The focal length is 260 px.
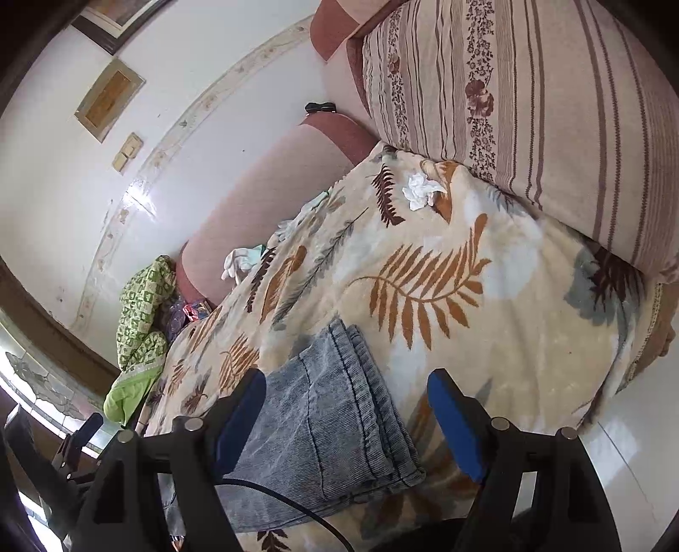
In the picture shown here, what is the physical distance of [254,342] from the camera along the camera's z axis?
0.442m

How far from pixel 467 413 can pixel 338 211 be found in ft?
1.675

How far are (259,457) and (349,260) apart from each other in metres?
0.285

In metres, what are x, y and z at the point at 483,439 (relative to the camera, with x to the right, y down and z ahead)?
(0.043, 0.043, 0.064)

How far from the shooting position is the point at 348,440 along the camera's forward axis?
0.608 feet

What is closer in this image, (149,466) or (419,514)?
(149,466)

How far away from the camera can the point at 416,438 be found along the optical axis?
0.580 ft

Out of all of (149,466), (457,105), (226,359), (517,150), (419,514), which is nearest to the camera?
(149,466)

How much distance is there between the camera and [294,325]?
356 millimetres

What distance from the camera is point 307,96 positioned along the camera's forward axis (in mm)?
769

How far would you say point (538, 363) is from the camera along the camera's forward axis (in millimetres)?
142

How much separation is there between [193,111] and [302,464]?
3.712 feet

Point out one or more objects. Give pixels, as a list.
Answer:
- black cable (297, 506)

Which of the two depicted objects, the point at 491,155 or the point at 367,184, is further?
the point at 367,184

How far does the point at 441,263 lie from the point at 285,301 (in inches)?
10.30

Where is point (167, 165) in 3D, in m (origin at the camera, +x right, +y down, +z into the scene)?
(-0.703, -0.536, 0.758)

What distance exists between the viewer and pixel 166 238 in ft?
2.989

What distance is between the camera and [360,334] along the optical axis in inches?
10.94
